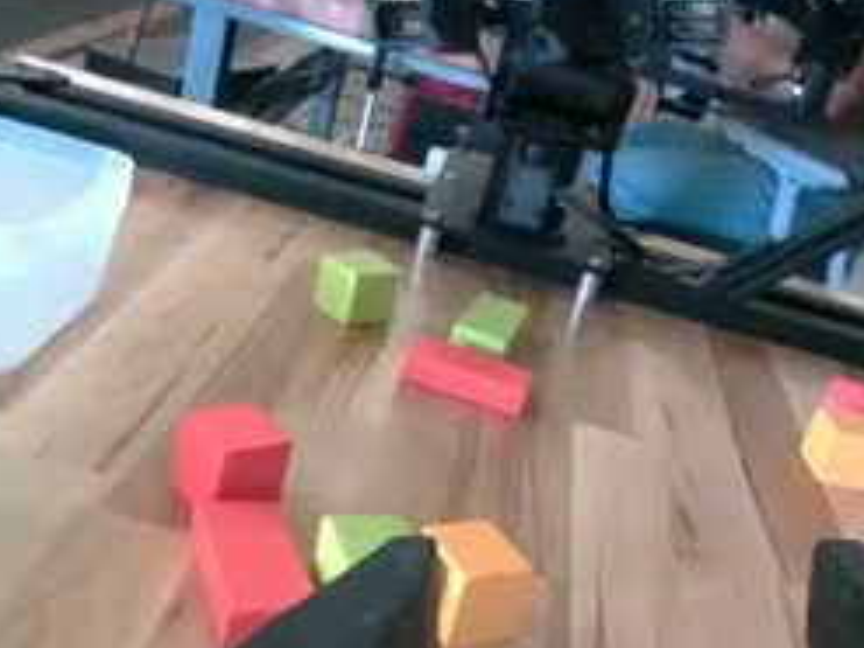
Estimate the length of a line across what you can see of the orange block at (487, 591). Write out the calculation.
Real size: about 4.0 cm
Opposite edges: (480, 523), (493, 642)
Size in the image = sqrt((493 - 480)^2 + (642 - 523)^2) = 120 px
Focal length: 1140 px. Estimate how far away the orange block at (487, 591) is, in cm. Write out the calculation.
Depth = focal length * real size / size in the image = 1140 * 4.0 / 120 = 38.0 cm
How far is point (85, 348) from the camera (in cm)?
48.8
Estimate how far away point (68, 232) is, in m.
0.453
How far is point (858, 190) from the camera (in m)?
0.727
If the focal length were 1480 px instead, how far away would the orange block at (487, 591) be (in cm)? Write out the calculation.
Depth = focal length * real size / size in the image = 1480 * 4.0 / 120 = 49.3 cm
